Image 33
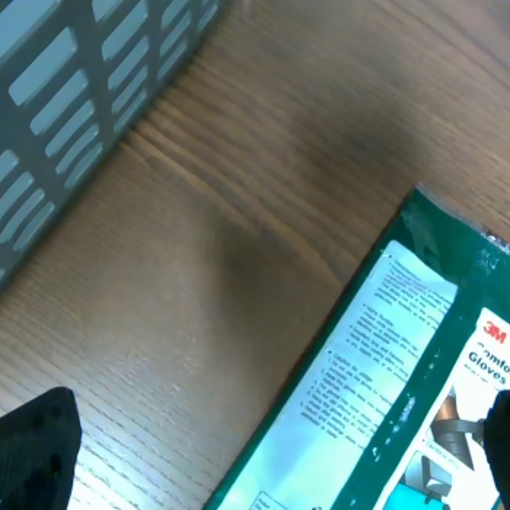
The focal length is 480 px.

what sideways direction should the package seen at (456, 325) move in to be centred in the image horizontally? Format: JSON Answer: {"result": "left"}
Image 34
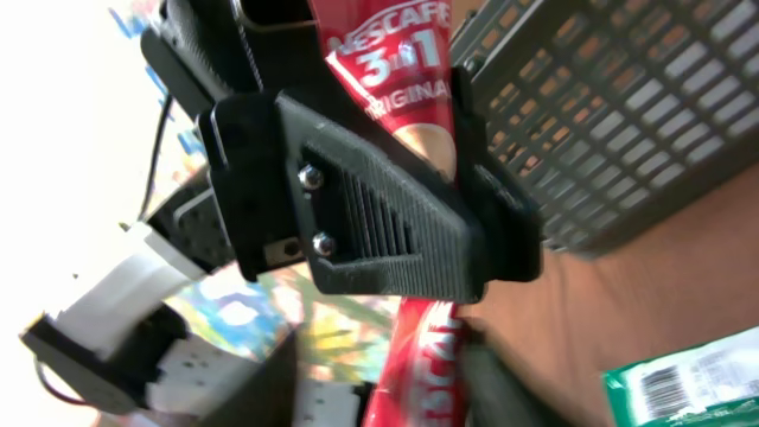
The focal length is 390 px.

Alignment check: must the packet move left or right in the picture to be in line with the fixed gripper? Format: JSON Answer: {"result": "left"}
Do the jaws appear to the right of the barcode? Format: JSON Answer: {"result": false}
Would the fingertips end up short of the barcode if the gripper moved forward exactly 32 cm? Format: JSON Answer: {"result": false}
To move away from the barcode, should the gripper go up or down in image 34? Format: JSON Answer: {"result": "up"}
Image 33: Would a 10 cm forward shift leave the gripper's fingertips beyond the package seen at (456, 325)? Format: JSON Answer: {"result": false}
